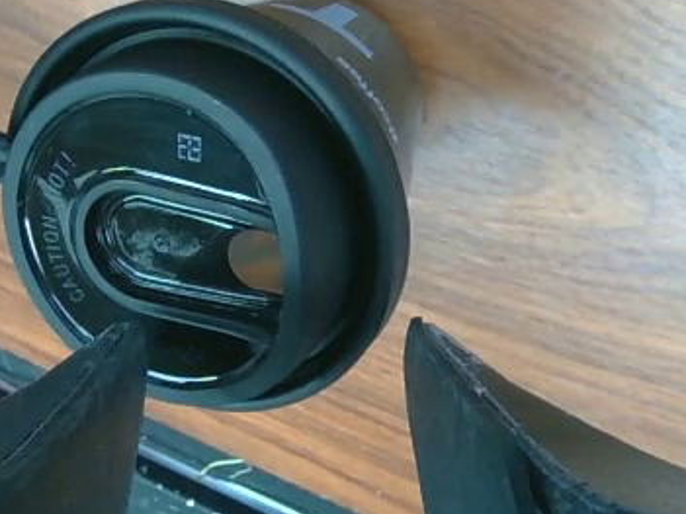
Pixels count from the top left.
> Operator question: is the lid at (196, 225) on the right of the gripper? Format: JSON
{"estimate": false}
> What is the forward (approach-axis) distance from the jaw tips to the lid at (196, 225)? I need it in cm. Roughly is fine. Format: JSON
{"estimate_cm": 1}
